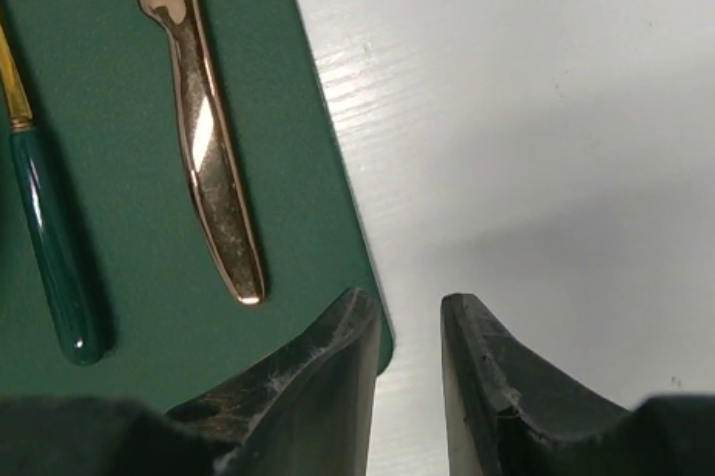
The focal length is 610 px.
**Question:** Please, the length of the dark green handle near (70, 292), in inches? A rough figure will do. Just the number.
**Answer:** 3

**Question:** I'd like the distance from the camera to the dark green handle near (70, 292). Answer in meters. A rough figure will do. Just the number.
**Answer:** 0.20

